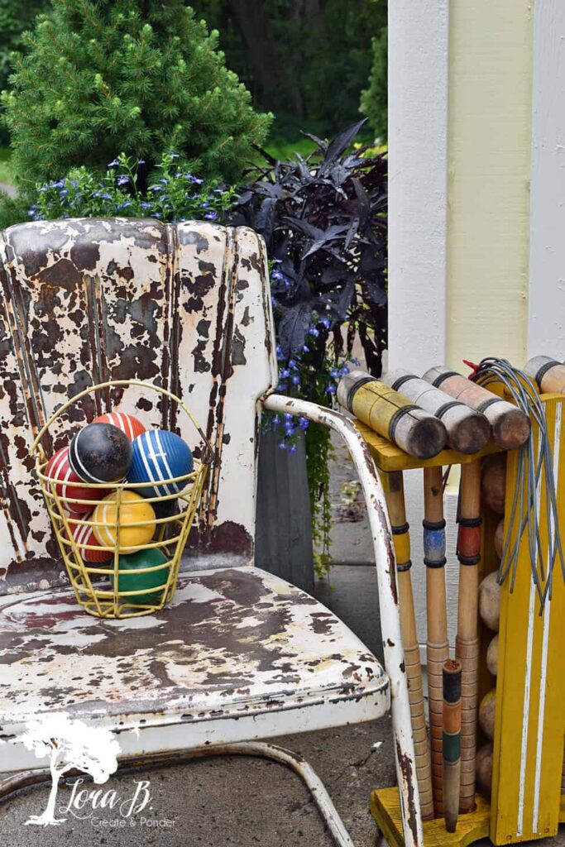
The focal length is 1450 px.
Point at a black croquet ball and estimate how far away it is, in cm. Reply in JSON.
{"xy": [100, 453], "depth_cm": 194.2}
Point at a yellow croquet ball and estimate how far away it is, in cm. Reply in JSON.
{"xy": [128, 522], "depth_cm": 196.7}
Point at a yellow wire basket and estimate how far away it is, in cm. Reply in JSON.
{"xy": [121, 527], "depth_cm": 196.5}
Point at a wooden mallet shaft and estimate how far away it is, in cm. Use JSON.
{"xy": [435, 619], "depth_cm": 210.7}
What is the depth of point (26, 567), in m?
2.17
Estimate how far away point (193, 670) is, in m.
1.81
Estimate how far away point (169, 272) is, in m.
2.21
